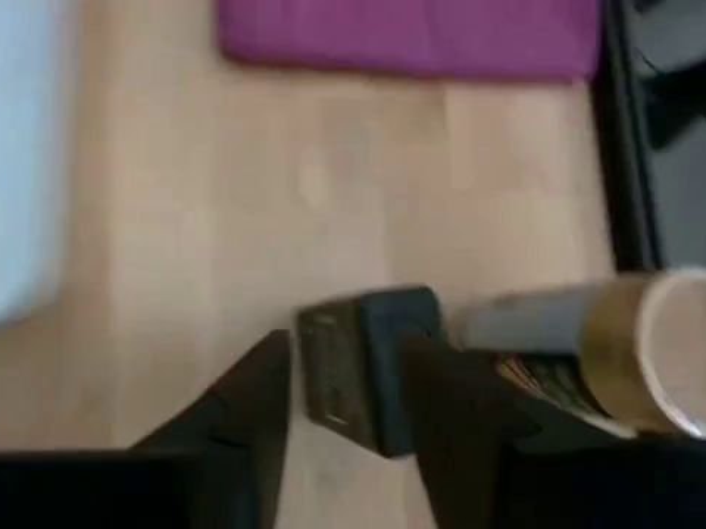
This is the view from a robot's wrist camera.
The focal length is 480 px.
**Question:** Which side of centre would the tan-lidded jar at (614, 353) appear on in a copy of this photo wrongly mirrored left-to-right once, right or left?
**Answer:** Left

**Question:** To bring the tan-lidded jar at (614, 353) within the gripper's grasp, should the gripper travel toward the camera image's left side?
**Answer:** No

